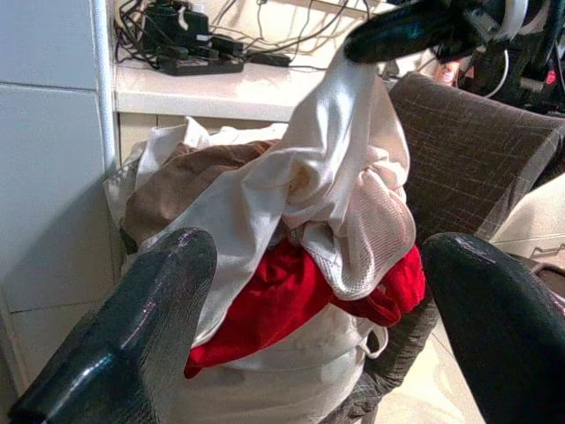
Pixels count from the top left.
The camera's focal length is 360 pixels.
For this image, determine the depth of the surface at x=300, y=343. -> 0.375 m.
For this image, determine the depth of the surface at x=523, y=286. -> 0.068 m.
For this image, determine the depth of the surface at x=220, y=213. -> 0.291 m.
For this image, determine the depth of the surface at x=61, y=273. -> 0.427 m.
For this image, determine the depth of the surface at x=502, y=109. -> 0.501 m.
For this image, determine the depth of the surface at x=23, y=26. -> 0.292 m.
